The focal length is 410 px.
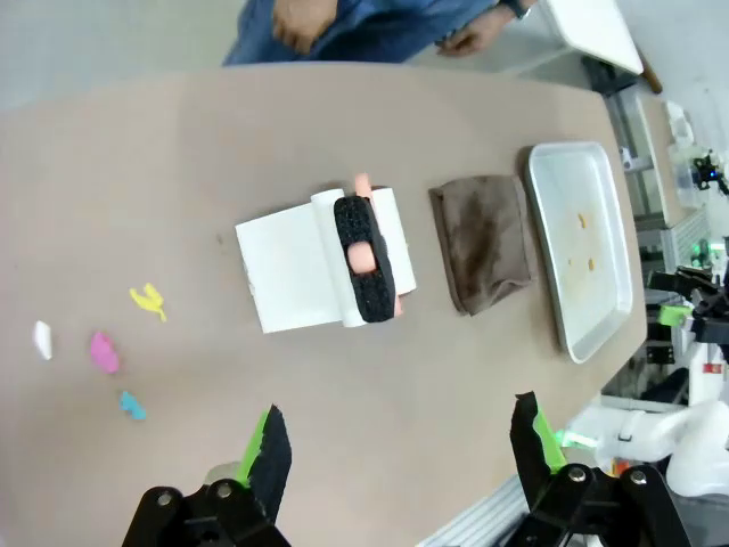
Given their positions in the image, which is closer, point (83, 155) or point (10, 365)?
point (10, 365)

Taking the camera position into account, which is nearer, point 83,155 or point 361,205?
point 361,205

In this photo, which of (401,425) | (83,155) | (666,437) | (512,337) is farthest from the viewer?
(666,437)

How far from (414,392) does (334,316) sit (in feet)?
0.576

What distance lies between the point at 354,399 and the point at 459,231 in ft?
0.757

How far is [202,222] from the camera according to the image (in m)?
0.347

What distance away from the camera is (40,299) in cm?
26.8

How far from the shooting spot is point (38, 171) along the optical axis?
0.268 meters

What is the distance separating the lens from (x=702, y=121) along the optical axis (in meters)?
2.230

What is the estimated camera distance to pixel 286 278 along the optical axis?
351mm

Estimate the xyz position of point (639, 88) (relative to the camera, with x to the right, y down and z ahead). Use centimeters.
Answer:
(220.0, -153.6, 255.2)

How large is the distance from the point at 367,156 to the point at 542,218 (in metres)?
0.288

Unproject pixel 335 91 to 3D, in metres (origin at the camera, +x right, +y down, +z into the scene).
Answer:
(-0.033, -0.208, 0.425)

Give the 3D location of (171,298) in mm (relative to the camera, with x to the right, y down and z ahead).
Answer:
(-167, 16, 330)

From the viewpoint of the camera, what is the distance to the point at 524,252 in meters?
0.555

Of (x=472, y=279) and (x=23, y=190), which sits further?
(x=472, y=279)

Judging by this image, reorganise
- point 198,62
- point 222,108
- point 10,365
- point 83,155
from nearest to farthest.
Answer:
point 10,365
point 83,155
point 222,108
point 198,62

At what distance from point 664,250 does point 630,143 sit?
1.732m

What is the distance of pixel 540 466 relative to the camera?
0.097 metres

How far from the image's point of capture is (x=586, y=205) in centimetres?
68.7

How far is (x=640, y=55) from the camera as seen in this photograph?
2.428 metres

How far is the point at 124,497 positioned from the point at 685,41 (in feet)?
12.463

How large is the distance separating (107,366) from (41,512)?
0.538ft
